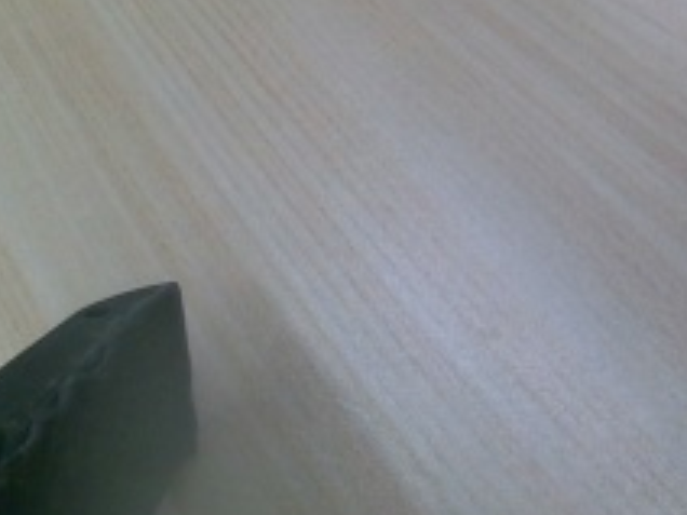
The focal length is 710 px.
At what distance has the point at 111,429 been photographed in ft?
0.235

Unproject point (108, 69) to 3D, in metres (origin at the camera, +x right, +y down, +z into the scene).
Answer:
(-0.043, -0.035, 0.142)

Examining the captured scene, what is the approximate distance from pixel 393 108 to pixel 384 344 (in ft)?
0.160

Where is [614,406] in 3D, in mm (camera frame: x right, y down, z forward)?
(41, 23, 102)

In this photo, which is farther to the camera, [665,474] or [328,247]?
[328,247]

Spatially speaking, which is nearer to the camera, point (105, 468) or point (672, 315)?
point (105, 468)

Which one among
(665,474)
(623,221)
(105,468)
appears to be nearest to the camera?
(105,468)

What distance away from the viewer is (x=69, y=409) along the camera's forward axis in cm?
6.5

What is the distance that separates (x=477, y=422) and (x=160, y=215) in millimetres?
63

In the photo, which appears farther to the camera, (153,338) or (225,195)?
(225,195)

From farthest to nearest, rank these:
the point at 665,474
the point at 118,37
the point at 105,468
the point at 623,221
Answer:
1. the point at 118,37
2. the point at 623,221
3. the point at 665,474
4. the point at 105,468

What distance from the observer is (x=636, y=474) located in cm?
9.6

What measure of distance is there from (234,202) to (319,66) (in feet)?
0.115

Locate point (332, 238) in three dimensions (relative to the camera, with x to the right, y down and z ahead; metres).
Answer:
(-0.001, -0.003, 0.120)

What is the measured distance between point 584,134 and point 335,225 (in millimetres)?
51

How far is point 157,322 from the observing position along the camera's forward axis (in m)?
0.082

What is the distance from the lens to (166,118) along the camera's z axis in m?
0.135

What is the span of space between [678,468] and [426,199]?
2.36 inches

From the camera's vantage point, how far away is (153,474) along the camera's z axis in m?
0.080

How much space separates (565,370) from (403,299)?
28mm

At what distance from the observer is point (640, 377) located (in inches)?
4.07

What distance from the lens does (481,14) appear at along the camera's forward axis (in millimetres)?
147

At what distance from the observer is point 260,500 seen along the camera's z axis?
0.099 m
